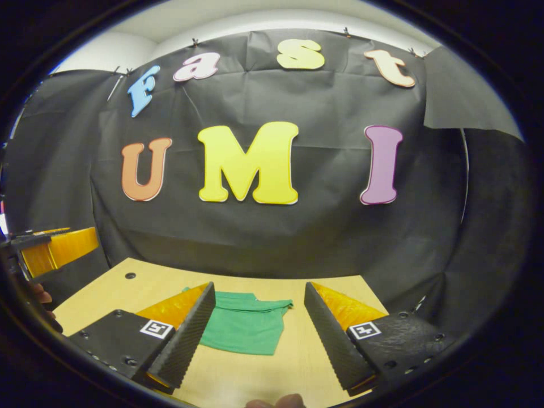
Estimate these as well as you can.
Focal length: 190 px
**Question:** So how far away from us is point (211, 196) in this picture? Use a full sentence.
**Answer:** The camera sees point (211, 196) at a depth of 494 millimetres.

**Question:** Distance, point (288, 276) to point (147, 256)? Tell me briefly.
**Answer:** Straight-line distance, point (288, 276) to point (147, 256): 513 millimetres.

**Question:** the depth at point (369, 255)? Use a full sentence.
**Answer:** Point (369, 255) has a depth from the camera of 501 millimetres.

